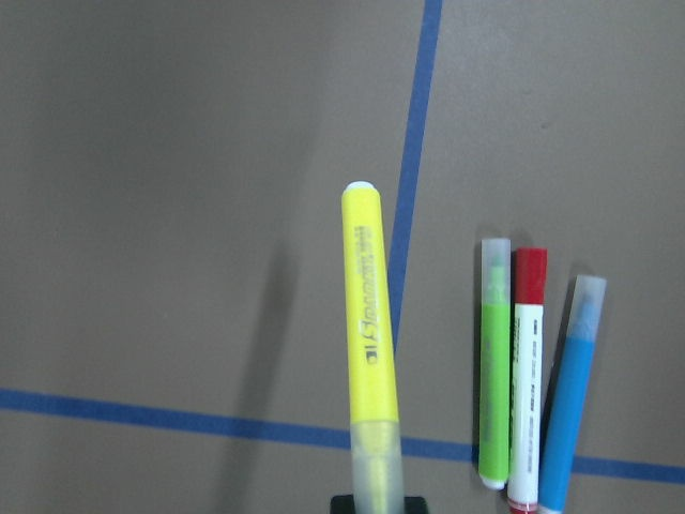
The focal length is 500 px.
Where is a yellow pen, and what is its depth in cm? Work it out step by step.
Location: (375, 417)
Endpoints: (348, 349), (392, 346)
Size in the image = sqrt((392 - 348)^2 + (349 - 346)^2) = 44 px
Real size: about 1.4 cm
Distance = focal length * real size / size in the image = 500 * 1.4 / 44 = 15.9 cm
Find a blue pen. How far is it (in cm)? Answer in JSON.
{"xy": [589, 293], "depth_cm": 27.6}
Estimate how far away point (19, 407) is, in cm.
24.9
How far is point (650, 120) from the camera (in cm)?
29.2
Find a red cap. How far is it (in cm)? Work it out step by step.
Location: (531, 259)
Endpoints: (530, 247), (530, 303)
Size in the image = 303 - 247 = 56 px
Real size: about 3.0 cm
Distance = focal length * real size / size in the image = 500 * 3.0 / 56 = 26.8 cm
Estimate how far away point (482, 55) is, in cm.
28.1
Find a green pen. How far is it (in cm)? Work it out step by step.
Location: (496, 261)
Endpoints: (493, 488), (495, 239)
Size in the image = sqrt((495 - 493)^2 + (488 - 239)^2) = 249 px
Real size: about 13.5 cm
Distance = focal length * real size / size in the image = 500 * 13.5 / 249 = 27.1 cm
